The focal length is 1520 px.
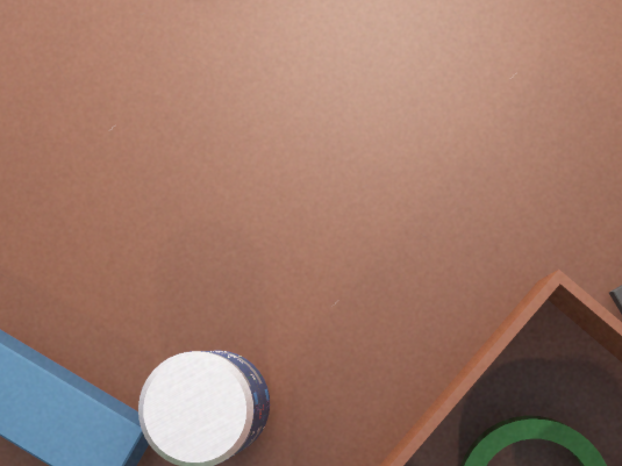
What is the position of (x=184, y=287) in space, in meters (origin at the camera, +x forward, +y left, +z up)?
(1.084, 0.090, -0.039)

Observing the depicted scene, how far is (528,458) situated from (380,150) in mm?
238

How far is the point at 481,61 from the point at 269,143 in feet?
0.53

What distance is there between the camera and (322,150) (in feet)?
3.56

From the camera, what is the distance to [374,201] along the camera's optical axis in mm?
1078

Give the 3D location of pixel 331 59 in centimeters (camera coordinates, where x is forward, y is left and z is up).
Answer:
(108.8, -1.5, 12.4)

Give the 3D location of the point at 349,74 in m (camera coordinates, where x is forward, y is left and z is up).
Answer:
(1.086, -0.027, 0.113)

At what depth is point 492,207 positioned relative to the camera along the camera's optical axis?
3.516 ft

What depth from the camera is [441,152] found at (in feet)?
3.53

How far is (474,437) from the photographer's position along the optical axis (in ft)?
3.47

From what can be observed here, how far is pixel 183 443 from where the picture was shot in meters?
0.97

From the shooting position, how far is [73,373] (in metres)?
1.08

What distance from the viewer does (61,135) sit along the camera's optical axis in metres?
1.10

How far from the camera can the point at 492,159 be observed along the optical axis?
3.524ft
